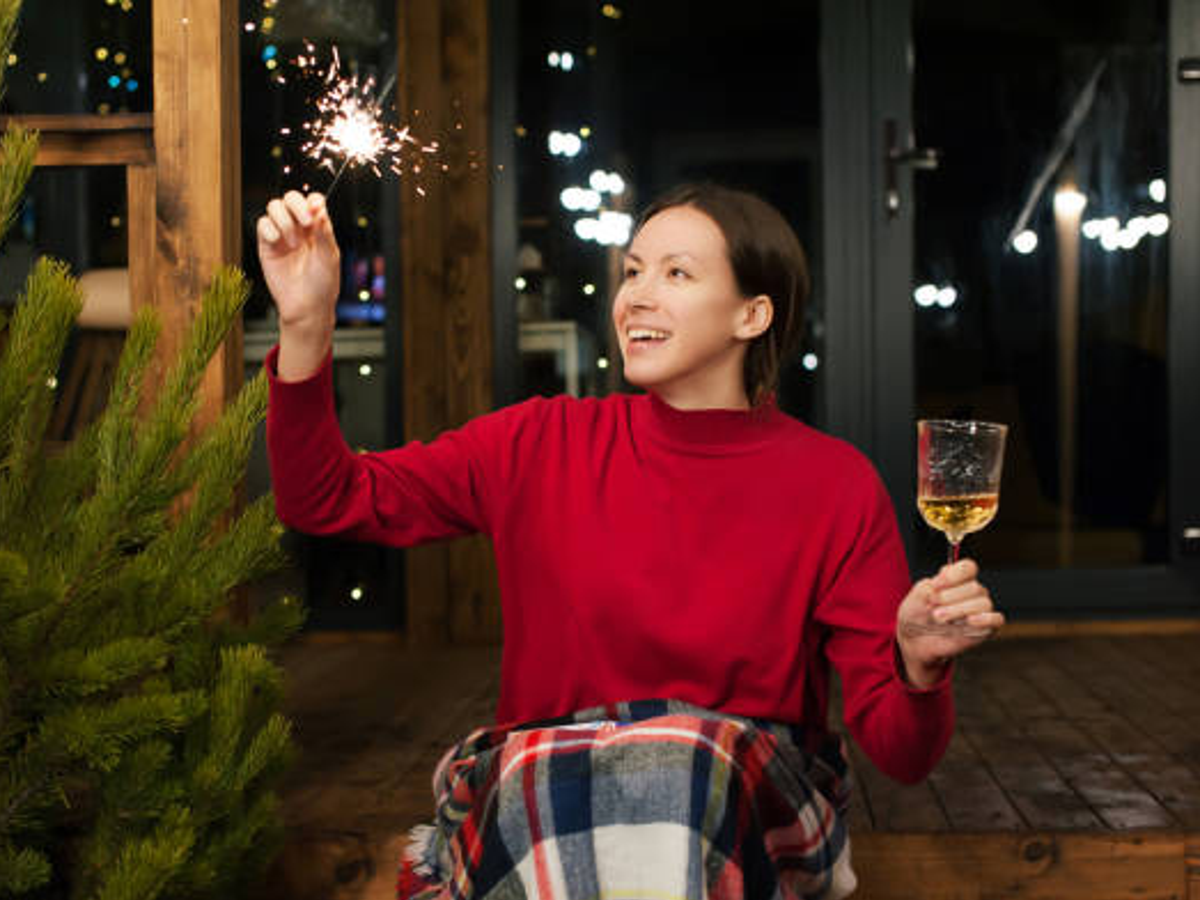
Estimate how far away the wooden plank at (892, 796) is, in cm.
203.4
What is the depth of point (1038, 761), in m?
2.21
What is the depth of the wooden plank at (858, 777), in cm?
201.6
